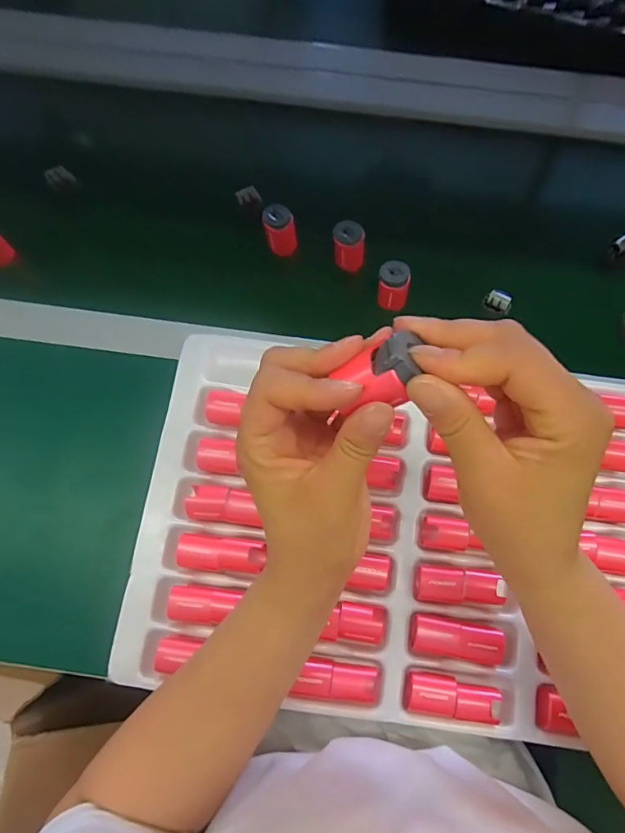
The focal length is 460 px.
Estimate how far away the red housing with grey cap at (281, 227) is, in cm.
47.8
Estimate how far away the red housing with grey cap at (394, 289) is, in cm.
45.6
